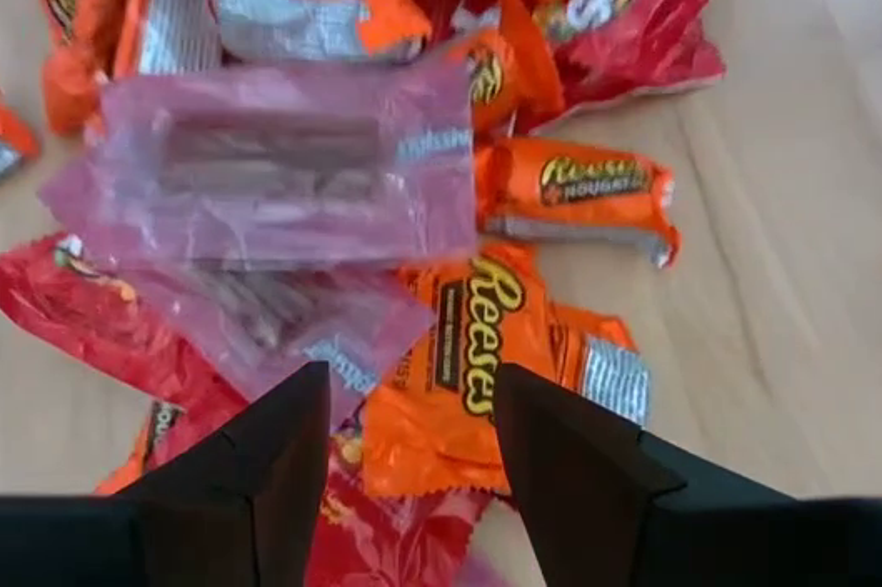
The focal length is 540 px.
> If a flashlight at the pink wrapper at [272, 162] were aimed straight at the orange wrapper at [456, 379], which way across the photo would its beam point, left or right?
Right
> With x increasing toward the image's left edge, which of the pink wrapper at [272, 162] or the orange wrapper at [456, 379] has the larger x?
The pink wrapper
